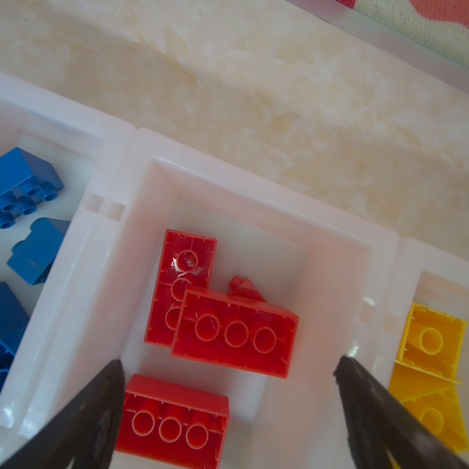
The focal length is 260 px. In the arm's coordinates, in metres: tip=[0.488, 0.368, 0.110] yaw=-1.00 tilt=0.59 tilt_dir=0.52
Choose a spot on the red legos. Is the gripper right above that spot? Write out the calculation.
Red legos: at (233, 333)
Going straight down, the gripper lands at: (224, 336)
Error right in the picture: about 0.005 m
Error up in the picture: about 0.000 m
Picture right, in the arm's axes = (cos(yaw), sin(yaw)) = (cos(-1.00), sin(-1.00)) = (0.540, -0.841)
Picture up, in the arm's axes = (-sin(yaw), cos(yaw)) = (0.841, 0.540)
Move = error right * picture right + error up * picture up = 0.005 * (0.540, -0.841) + 0.000 * (0.841, 0.540) = (0.003, -0.004) m
Target = tip + move = (0.488, 0.368) + (0.003, -0.004) = (0.491, 0.364) m
Length of the move = sqrt(0.003^2 + (-0.004)^2) = 0.005 m
Lined up (within 0.02 m)? 0.005 < 0.02, so yes
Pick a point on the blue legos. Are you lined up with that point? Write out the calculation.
Blue legos: at (2, 190)
Going straight down, the gripper lands at: (224, 336)
Error right in the picture: about -0.129 m
Error up in the picture: about 0.077 m
Picture right, in the arm's axes = (cos(yaw), sin(yaw)) = (cos(-1.00), sin(-1.00)) = (0.540, -0.841)
Picture up, in the arm's axes = (-sin(yaw), cos(yaw)) = (0.841, 0.540)
Move = error right * picture right + error up * picture up = -0.129 * (0.540, -0.841) + 0.077 * (0.841, 0.540) = (-0.005, 0.150) m
Target = tip + move = (0.488, 0.368) + (-0.005, 0.150) = (0.483, 0.518) m
Length of the move = sqrt((-0.005)^2 + 0.150^2) = 0.150 m
Lined up (within 0.02 m)? 0.150 >= 0.02, so no
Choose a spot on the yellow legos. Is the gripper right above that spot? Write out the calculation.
Yellow legos: at (429, 341)
Going straight down, the gripper lands at: (224, 336)
Error right in the picture: about 0.113 m
Error up in the picture: about -0.005 m
Picture right, in the arm's axes = (cos(yaw), sin(yaw)) = (cos(-1.00), sin(-1.00)) = (0.540, -0.841)
Picture up, in the arm's axes = (-sin(yaw), cos(yaw)) = (0.841, 0.540)
Move = error right * picture right + error up * picture up = 0.113 * (0.540, -0.841) + (-0.005) * (0.841, 0.540) = (0.057, -0.098) m
Target = tip + move = (0.488, 0.368) + (0.057, -0.098) = (0.545, 0.270) m
Length of the move = sqrt(0.057^2 + (-0.098)^2) = 0.113 m
Lined up (within 0.02 m)? 0.113 >= 0.02, so no
